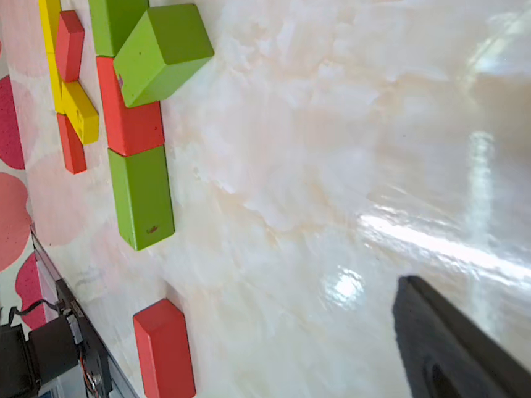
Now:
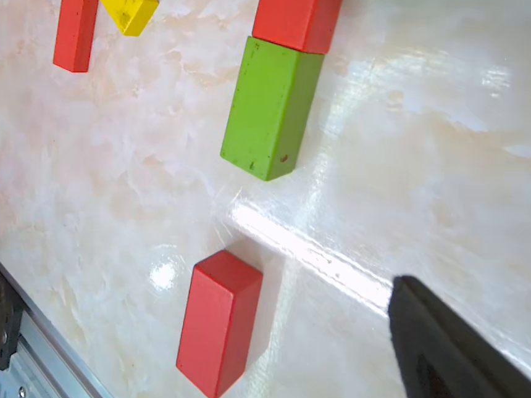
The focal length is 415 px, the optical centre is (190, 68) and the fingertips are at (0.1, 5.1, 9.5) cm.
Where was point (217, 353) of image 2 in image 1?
[156, 380]
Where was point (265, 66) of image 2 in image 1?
[116, 168]
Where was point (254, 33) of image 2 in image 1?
[109, 145]
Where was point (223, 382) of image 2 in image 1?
out of view
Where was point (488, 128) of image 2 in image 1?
[234, 190]
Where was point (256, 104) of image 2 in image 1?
[121, 196]
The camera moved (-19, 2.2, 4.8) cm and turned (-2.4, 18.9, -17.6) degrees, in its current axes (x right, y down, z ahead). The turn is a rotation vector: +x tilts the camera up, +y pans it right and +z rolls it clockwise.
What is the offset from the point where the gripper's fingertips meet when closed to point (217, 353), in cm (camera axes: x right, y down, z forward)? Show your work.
In image 1: (156, 380)
Lens distortion: small
Corrected for the turn = (156, 380) rotated by (2.4, -18.9, 17.6) degrees = (-90, 342)
Parallax in x = -90 - 217 = -307 px
Pixels from centre = -90 - 190 = -280 px
Depth = (focal length * move right - pixels from centre * move ahead) / parallax = (415 * (-19) - (-280) * 4.8) / (-307) = (-7885 - (-1344)) / (-307) = -6541 / (-307) = 21.3 cm
Right of the camera ≈ 1.4 cm
Down from the camera ≈ 13.7 cm
Offset = (right, down, depth) - fingertips = (1.4, 13.7, 21.3) - (0.1, 5.1, 9.5) = (1.3, 8.6, 11.8) cm
Would closing now pinch that exact spot? no
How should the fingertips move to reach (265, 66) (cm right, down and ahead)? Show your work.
In image 1: (116, 168)
Lens distortion: small
Corrected for the turn = (116, 168) rotated by (2.4, -18.9, 17.6) degrees = (-66, 109)
Parallax in x = -66 - 265 = -331 px
Pixels from centre = -66 - 190 = -256 px
Depth = (focal length * move right - pixels from centre * move ahead) / parallax = (415 * (-19) - (-256) * 4.8) / (-331) = (-7885 - (-1228.8)) / (-331) = -6656.2 / (-331) = 20.1 cm
Right of the camera = (x - centre x) * depth / focal length = (265 - 190) * 20.1 / 415 = 3.6 cm
Down from the camera = (y - centre y) * depth / focal length = (66 - 68) * 20.1 / 415 = -0.1 cm
Offset = (right, down, depth) - fingertips = (3.6, -0.1, 20.1) - (0.1, 5.1, 9.5) = (3.5, -5.2, 10.6) cm
Would closing now pinch that exact spot? no
